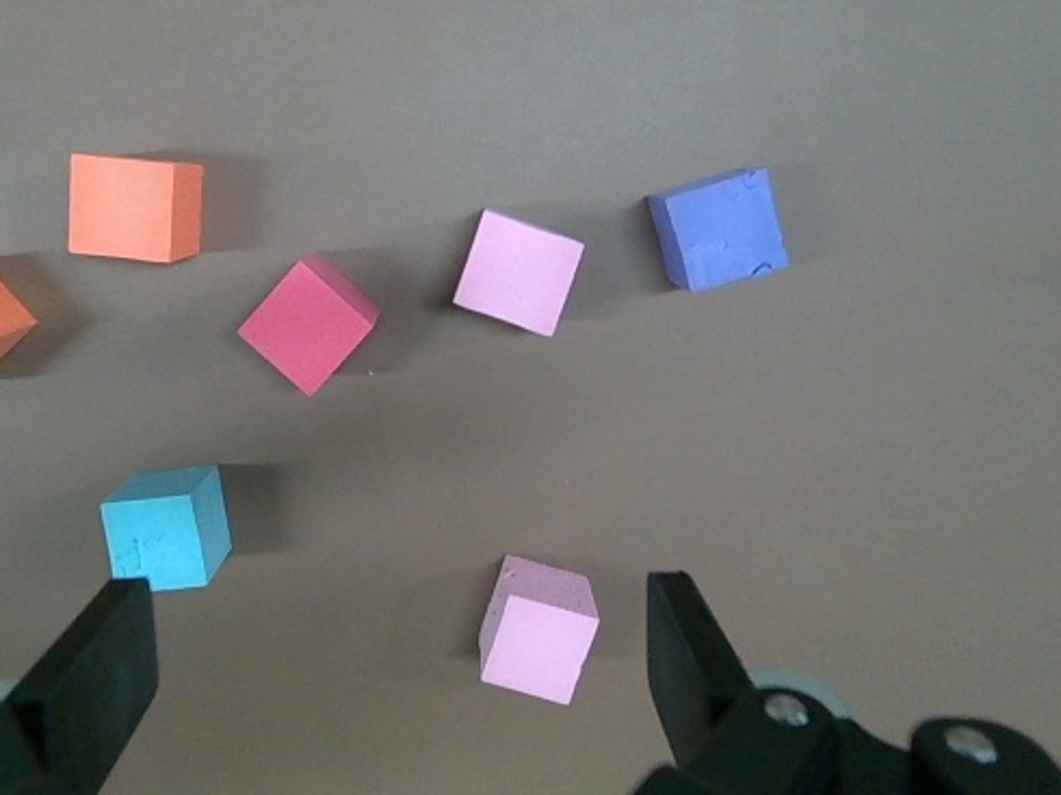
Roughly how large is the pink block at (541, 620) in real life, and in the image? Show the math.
Real span ~ 7.9 cm
Edges: (520, 692), (556, 570)
Apparent span = sqrt((556 - 520)**2 + (692 - 570)**2) = 127 px
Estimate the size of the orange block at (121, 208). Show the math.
Real span ~ 7.6 cm
Edges: (71, 205), (200, 213)
Apparent span = sqrt((200 - 71)**2 + (213 - 205)**2) = 129 px
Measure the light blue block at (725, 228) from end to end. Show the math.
Real span ~ 6.8 cm
Edges: (660, 245), (776, 216)
Apparent span = sqrt((776 - 660)**2 + (245 - 216)**2) = 120 px
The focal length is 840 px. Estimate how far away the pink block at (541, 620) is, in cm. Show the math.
Distance = focal length * real span / apparent span = 840 * 7.9 / 127 = 52.3 cm
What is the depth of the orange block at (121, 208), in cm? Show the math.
Distance = focal length * real span / apparent span = 840 * 7.6 / 129 = 49.5 cm
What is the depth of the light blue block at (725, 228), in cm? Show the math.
Distance = focal length * real span / apparent span = 840 * 6.8 / 120 = 47.6 cm
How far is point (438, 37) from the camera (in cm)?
53.8
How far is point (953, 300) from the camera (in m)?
0.549
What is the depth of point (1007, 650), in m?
0.577
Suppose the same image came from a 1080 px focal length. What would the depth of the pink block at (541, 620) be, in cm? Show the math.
Distance = focal length * real span / apparent span = 1080 * 7.9 / 127 = 67.2 cm
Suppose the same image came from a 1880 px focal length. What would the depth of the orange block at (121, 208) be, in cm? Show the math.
Distance = focal length * real span / apparent span = 1880 * 7.6 / 129 = 110.8 cm
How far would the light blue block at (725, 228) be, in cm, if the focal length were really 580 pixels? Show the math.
Distance = focal length * real span / apparent span = 580 * 6.8 / 120 = 32.9 cm
